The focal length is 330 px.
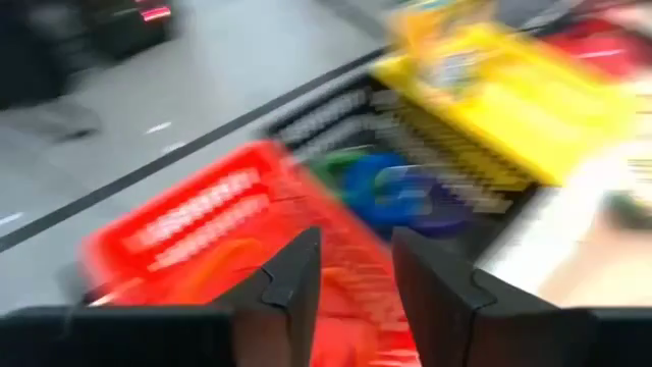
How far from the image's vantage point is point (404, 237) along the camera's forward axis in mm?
95

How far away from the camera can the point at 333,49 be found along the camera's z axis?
2081 mm

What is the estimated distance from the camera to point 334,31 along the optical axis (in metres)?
2.20

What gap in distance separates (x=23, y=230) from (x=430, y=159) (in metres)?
1.73

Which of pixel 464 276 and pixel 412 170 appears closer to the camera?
pixel 464 276

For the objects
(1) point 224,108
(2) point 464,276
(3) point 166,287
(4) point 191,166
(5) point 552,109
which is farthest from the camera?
(1) point 224,108

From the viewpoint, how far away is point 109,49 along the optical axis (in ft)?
6.40

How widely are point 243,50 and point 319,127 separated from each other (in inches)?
81.43

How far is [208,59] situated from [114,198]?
3.420ft

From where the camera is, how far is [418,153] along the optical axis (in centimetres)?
25.9

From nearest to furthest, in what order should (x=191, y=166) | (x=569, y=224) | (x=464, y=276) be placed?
(x=464, y=276)
(x=569, y=224)
(x=191, y=166)

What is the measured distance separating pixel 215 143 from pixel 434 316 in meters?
1.67

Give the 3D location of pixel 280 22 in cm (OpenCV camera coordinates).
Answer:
(-33.1, -112.5, 226.2)

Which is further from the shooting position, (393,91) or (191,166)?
(191,166)

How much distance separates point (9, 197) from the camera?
1437mm

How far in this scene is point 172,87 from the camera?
187.6cm

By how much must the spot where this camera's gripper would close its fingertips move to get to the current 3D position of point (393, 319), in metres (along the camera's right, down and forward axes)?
(0.026, 0.056, 0.075)

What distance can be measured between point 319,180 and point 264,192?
0.04 meters

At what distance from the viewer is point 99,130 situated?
1673mm

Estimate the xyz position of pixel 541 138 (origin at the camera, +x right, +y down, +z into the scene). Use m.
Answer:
(0.142, -0.032, 0.218)

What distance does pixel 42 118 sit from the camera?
171.9cm

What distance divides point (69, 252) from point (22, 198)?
413 millimetres

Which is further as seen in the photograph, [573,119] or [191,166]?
[191,166]

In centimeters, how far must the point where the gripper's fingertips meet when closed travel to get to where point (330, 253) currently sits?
9.9

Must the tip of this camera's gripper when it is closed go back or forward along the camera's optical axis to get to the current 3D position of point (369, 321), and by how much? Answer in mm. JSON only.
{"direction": "forward", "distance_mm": 86}

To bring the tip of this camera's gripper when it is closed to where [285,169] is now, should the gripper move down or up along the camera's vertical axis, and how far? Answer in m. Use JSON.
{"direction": "up", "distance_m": 0.029}

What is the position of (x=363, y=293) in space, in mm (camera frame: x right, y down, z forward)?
(20, 63, 195)
